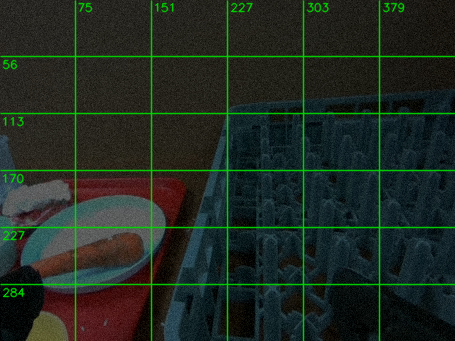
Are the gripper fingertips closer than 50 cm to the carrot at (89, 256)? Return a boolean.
true
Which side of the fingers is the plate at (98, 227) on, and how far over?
12.6 cm left
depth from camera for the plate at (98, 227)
approximately 43.9 cm
